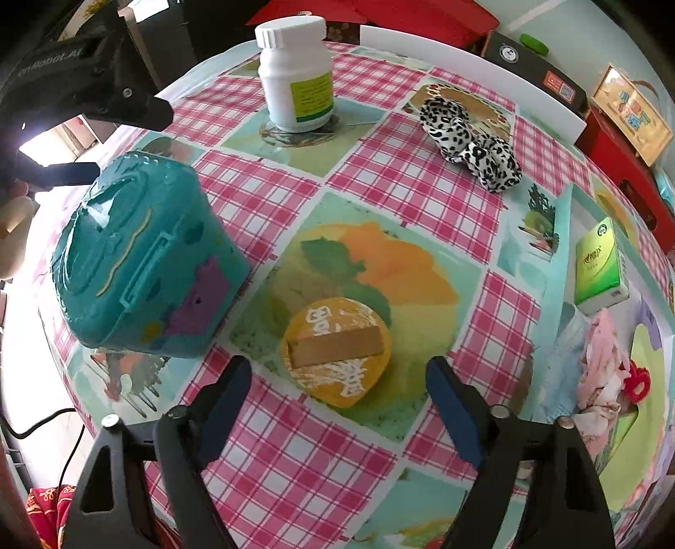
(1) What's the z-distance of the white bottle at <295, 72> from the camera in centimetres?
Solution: 13.1
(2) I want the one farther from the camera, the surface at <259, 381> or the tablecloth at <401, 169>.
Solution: tablecloth at <401, 169>
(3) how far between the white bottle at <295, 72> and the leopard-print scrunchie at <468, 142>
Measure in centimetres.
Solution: 13.1
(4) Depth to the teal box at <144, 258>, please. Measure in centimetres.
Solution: 6.4
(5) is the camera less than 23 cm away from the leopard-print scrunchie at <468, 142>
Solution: yes
